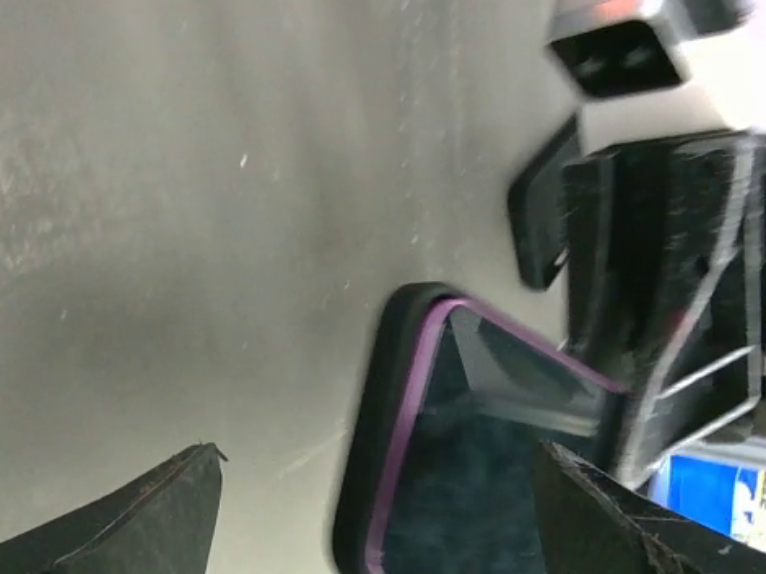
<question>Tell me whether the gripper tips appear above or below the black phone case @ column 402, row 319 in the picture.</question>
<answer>below</answer>
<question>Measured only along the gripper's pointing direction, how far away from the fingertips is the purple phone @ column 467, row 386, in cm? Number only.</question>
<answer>1.7</answer>
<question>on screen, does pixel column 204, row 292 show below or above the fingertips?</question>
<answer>above</answer>
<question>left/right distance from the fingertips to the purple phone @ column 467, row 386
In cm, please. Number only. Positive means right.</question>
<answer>2.3</answer>
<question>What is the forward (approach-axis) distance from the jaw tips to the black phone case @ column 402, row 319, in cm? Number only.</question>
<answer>2.1</answer>
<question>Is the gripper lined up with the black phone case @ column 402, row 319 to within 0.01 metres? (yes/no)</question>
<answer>no</answer>
